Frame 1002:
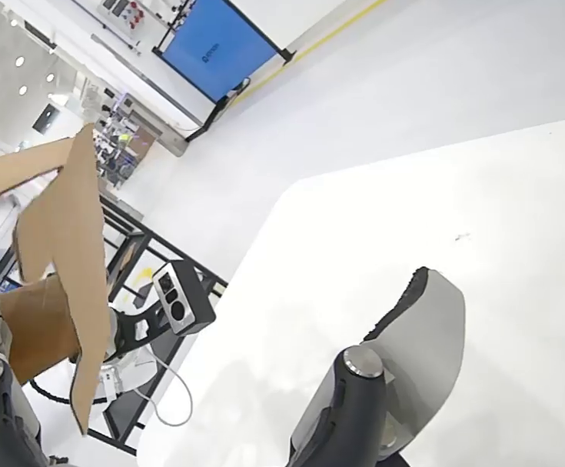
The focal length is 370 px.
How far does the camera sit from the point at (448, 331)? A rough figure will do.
4 inches

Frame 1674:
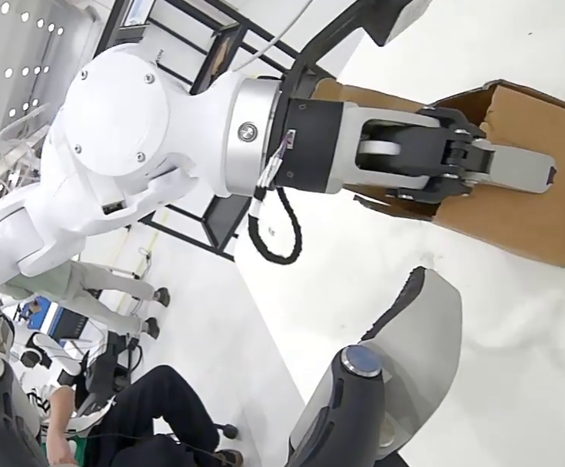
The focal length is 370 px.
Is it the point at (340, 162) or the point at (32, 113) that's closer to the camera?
the point at (340, 162)

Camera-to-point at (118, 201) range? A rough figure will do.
10 inches

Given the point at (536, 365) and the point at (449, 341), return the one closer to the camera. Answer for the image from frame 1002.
the point at (449, 341)

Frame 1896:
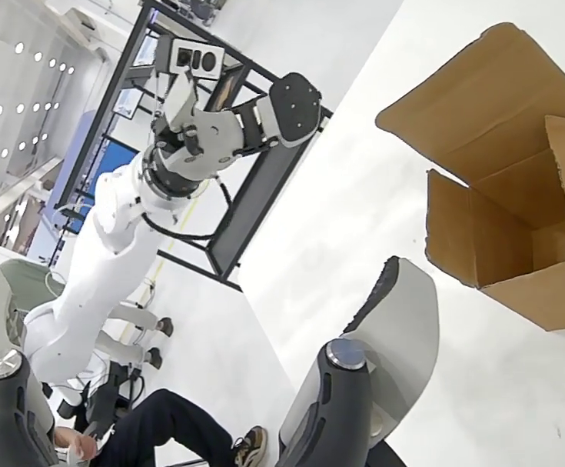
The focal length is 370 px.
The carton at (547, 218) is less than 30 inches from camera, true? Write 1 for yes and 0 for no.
1

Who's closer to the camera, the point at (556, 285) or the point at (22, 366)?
the point at (22, 366)

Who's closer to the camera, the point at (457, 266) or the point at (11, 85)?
the point at (457, 266)

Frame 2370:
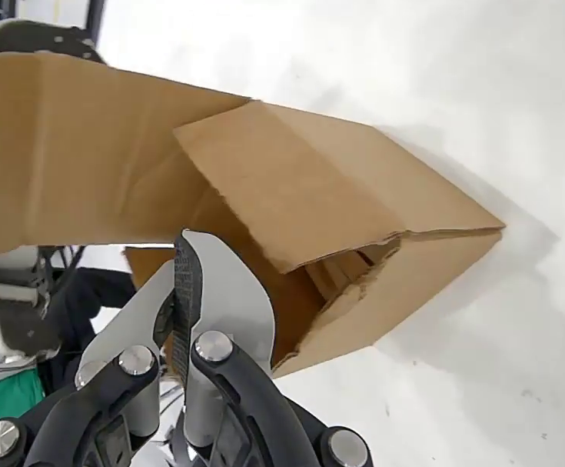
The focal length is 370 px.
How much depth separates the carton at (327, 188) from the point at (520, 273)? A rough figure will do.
2 inches

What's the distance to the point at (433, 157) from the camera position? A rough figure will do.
7 inches

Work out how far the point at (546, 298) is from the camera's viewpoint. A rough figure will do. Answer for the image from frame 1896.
10 inches

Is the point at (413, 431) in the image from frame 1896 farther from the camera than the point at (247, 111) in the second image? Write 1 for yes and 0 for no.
1

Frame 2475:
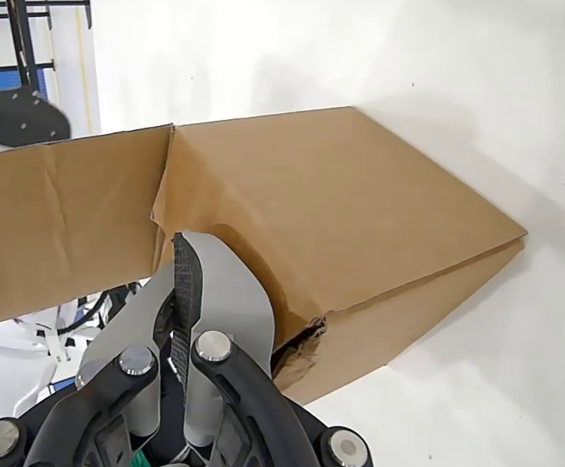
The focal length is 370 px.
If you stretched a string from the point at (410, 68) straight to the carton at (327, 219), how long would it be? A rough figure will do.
3 inches

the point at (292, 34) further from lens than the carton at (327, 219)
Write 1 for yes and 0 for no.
1

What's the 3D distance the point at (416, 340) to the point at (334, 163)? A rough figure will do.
3 inches

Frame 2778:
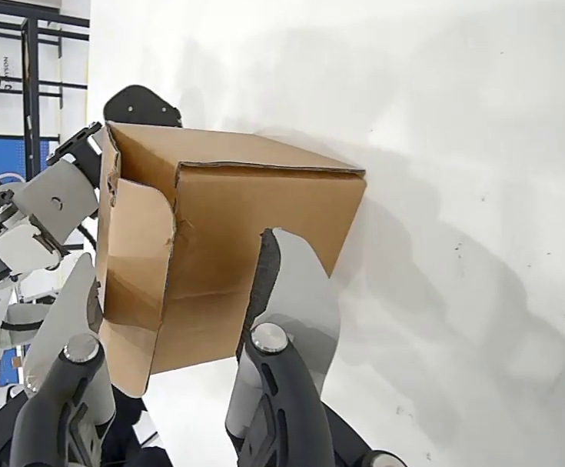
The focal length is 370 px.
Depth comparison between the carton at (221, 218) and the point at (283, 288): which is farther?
the carton at (221, 218)

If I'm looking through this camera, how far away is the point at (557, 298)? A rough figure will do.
4 inches

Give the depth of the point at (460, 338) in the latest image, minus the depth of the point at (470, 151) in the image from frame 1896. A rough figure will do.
-5 inches

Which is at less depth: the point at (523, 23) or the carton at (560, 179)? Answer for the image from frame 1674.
the carton at (560, 179)

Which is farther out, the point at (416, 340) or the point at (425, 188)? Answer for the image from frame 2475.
the point at (416, 340)

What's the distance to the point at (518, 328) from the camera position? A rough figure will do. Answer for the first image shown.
13 inches

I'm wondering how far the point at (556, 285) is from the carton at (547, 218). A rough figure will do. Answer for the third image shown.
4 inches

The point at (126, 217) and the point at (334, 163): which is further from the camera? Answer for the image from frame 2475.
the point at (126, 217)

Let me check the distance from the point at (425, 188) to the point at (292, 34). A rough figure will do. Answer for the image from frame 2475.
4 inches

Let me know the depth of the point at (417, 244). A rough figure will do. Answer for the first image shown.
18 inches

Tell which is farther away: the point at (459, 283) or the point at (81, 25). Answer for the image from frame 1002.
the point at (81, 25)

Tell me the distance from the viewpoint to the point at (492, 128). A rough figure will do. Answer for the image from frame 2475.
5 inches

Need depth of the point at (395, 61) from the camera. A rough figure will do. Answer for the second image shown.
21 inches

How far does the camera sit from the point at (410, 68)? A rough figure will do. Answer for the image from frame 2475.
6 inches

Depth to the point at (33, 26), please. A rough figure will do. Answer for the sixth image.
39 inches

